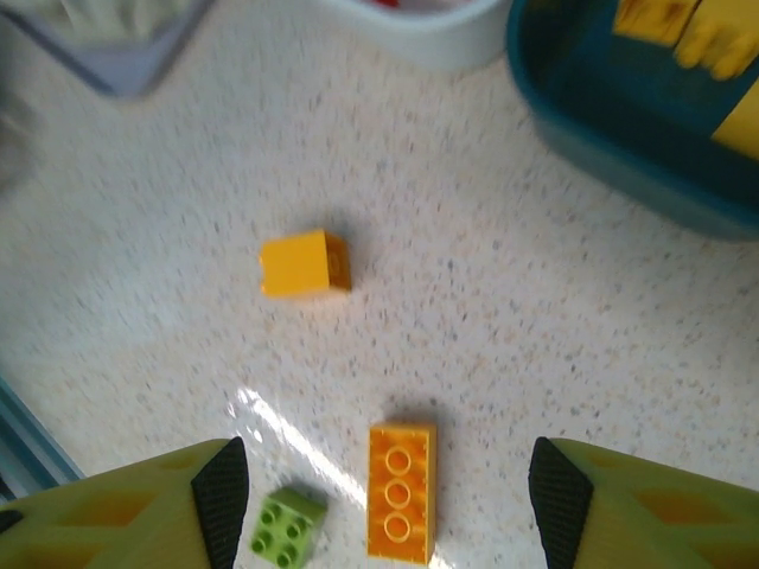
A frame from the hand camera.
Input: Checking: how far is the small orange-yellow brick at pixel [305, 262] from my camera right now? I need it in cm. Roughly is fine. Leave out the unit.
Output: 25
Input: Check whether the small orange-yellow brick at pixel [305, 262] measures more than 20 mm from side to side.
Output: Yes.
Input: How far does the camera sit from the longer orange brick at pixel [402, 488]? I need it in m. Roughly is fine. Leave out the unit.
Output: 0.23
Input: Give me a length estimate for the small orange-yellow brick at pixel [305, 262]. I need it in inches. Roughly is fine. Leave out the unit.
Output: 2
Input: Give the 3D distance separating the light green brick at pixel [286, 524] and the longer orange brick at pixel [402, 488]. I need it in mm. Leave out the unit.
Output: 68
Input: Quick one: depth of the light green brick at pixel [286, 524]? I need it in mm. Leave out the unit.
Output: 244
